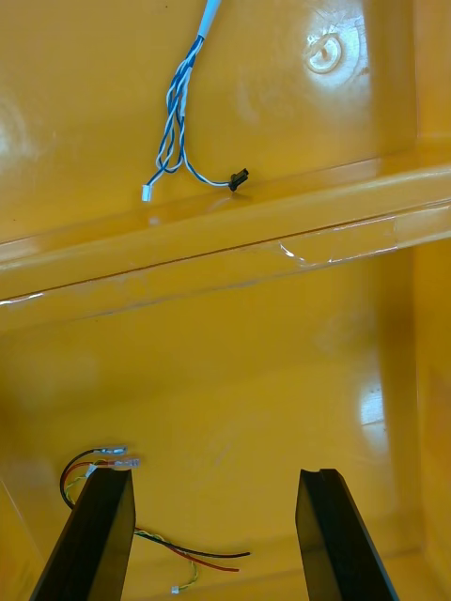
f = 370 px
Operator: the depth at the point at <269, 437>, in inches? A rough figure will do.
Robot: 10 in.
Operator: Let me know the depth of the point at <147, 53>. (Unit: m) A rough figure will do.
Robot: 0.18 m.
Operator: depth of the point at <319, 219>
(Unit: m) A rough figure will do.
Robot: 0.15 m.
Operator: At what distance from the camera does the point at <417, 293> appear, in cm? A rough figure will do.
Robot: 23 cm.
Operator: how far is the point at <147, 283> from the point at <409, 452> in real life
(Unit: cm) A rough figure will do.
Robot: 24 cm.
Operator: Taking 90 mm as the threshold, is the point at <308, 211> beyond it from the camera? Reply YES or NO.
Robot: YES.
